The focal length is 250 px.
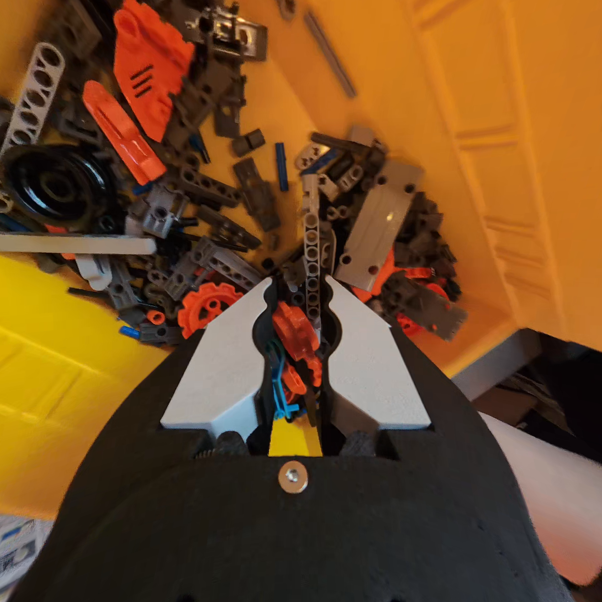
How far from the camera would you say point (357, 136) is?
0.136 metres

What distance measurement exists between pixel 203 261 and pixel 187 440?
0.096m

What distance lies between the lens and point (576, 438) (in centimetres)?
42.8

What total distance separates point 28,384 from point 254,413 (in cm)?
9.8

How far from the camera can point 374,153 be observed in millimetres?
142

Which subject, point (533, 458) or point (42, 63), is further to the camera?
point (533, 458)

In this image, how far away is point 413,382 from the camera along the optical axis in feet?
0.242

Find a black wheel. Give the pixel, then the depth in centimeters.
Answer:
(57, 185), 10.8 centimeters

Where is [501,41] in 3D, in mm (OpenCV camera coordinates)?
(58, -76, 74)

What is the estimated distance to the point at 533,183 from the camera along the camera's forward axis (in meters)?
0.098

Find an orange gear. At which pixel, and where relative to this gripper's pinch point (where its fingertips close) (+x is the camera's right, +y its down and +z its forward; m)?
(203, 308), offset (-0.055, 0.018, -0.009)

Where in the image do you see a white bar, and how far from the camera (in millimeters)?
(78, 244), 116 millimeters

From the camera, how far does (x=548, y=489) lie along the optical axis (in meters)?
0.217

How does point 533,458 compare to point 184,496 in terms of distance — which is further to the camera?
point 533,458

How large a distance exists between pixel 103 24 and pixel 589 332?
26.2 cm

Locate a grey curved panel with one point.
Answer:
(377,221)

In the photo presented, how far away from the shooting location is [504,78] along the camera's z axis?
8.0cm

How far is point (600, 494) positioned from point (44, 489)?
0.371m

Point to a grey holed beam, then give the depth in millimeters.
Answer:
(311, 247), 134 millimeters

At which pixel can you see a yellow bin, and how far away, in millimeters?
(423, 97), 105 millimeters

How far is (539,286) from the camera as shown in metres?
0.137

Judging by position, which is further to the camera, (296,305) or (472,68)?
(296,305)

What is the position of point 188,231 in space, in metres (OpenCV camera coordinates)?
(-0.064, -0.040, 0.144)
